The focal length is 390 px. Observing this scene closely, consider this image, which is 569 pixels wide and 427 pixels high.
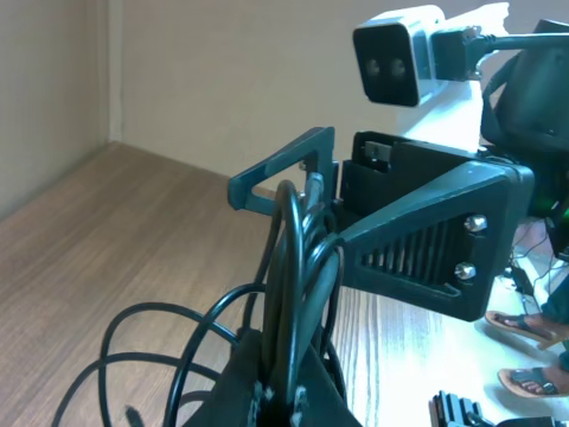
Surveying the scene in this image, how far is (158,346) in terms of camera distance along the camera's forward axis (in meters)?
0.515

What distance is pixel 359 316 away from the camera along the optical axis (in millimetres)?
652

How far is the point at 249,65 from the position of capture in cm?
75.1

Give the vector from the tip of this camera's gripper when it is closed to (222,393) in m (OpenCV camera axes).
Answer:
(-0.008, -0.004, -0.032)

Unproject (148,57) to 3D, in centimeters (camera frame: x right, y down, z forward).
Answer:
(-27.9, -31.9, 78.0)

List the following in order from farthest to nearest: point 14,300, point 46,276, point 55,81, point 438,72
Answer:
point 55,81
point 46,276
point 14,300
point 438,72

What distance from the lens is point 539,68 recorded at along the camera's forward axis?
0.665ft

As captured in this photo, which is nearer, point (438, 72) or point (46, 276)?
point (438, 72)

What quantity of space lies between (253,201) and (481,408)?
542 millimetres

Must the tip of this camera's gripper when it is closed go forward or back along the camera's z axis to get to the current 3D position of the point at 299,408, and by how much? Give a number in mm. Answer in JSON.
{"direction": "back", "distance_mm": 36}

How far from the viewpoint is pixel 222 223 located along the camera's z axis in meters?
0.754

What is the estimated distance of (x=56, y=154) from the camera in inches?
28.40

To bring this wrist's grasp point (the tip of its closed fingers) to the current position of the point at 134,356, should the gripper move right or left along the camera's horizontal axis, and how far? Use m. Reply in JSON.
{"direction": "left", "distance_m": 0.187}

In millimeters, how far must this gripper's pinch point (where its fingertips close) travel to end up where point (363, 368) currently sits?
527

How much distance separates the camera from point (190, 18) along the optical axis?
72.6cm

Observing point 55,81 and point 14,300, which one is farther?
point 55,81

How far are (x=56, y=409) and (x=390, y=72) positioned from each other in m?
0.485

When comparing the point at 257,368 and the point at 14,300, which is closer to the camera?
the point at 257,368

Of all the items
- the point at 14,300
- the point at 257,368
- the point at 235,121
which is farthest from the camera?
the point at 235,121

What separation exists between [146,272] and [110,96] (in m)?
0.443

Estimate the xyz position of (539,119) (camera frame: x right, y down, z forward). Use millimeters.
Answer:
(139, -51, 210)

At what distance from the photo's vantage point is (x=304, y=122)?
0.790 m

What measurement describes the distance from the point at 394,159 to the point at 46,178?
0.722 meters

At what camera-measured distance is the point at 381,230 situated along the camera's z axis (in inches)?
5.58

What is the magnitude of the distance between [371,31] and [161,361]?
1.486 feet

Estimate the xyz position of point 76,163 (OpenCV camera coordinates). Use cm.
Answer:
(-43.4, -10.5, 78.9)

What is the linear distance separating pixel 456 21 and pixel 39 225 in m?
0.675
